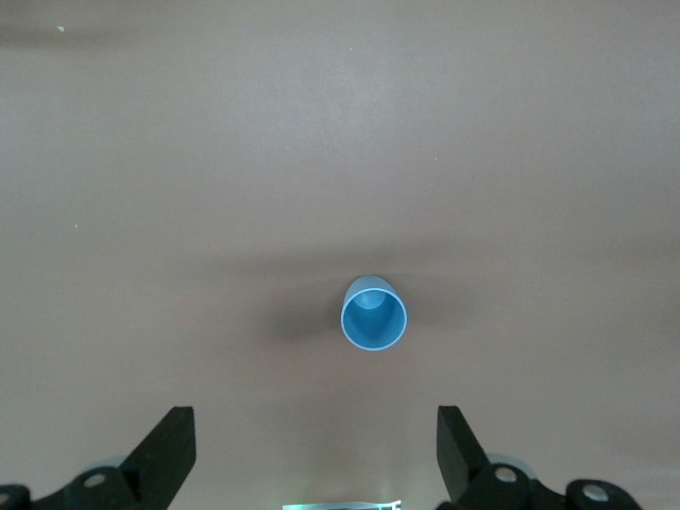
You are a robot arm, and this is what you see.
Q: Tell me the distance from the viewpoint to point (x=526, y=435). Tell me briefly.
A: Point (x=526, y=435) lies at roughly 0.642 meters from the camera.
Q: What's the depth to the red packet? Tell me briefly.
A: I can't find the red packet in this picture.
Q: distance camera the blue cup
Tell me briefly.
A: Seen from the camera, the blue cup lies at a depth of 0.572 meters.
